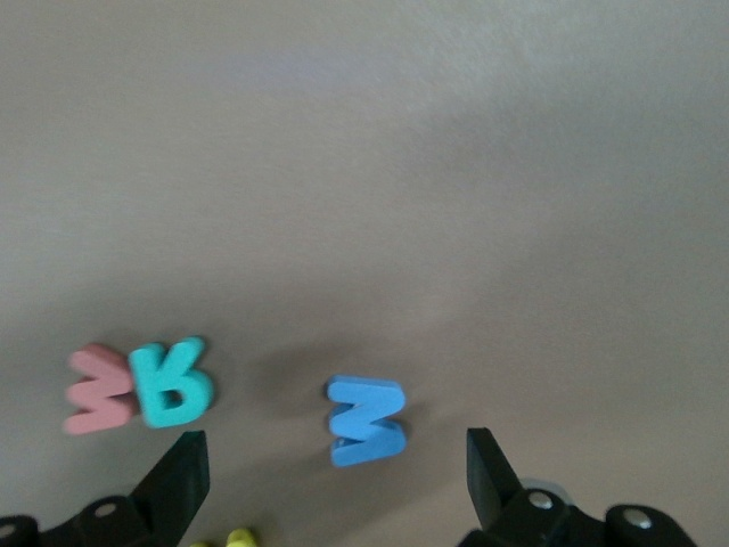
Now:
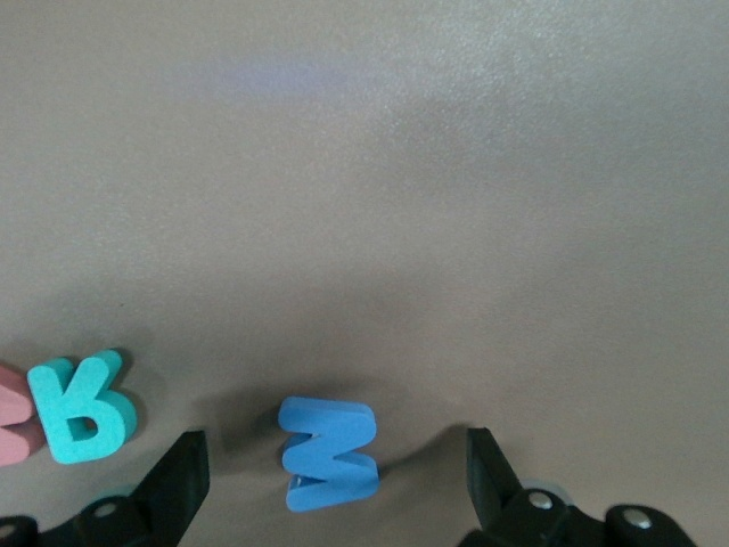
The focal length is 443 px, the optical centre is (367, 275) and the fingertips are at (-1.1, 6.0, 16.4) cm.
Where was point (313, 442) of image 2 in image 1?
[354, 411]
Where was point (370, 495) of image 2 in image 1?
[400, 452]
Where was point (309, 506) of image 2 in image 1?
[350, 462]
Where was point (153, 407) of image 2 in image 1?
[226, 383]
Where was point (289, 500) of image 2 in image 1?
[334, 458]
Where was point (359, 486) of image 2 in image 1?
[390, 445]
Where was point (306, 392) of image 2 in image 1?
[349, 371]
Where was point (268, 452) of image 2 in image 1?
[318, 418]
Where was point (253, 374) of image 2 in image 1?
[305, 356]
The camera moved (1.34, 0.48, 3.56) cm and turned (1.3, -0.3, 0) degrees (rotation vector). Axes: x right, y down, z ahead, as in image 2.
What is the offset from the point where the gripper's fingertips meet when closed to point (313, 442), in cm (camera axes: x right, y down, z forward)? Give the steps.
Same point in image 1: (354, 411)
Lens distortion: small
With the camera's turn undone = (354, 411) rotated by (-1.3, 0.3, 0) degrees = (356, 422)
Disparity in x = 356 - 313 = 43 px
Pixels from centre = 356 - 367 = -11 px
Depth = (focal length · move right - pixels from centre · move ahead) / disparity = (443 · 1.34 - (-11) · 3.56) / 43 = (593.62 - (-39.16)) / 43 = 632.78 / 43 = 14.7 cm
Right of the camera = (x - centre x) · depth / focal length = (313 - 367) · 14.7 / 443 = -1.8 cm
Down from the camera = (y - centre y) · depth / focal length = (442 - 275) · 14.7 / 443 = 5.5 cm
Offset = (right, down, depth) - fingertips = (-1.8, 5.5, 14.7) - (-1.1, 6.0, 16.4) = (-0.7, -0.5, -1.7) cm
Between the fingers? yes
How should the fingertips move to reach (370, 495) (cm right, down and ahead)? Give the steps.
Same point in image 1: (400, 452)
Lens distortion: small
With the camera's turn undone = (400, 452) rotated by (-1.3, 0.3, 0) degrees = (403, 464)
Disparity in x = 403 - 370 = 33 px
Pixels from centre = 403 - 367 = 36 px
Depth = (focal length · move right - pixels from centre · move ahead) / disparity = (443 · 1.34 - 36 · 3.56) / 33 = (593.62 - 128.16) / 33 = 465.46 / 33 = 14.1 cm
Right of the camera = (x - centre x) · depth / focal length = (370 - 367) · 14.1 / 443 = 0.1 cm
Down from the camera = (y - centre y) · depth / focal length = (495 - 275) · 14.1 / 443 = 7.0 cm
Offset = (right, down, depth) - fingertips = (0.1, 7.0, 14.1) - (-1.1, 6.0, 16.4) = (1.2, 1.0, -2.3) cm
Between the fingers? yes
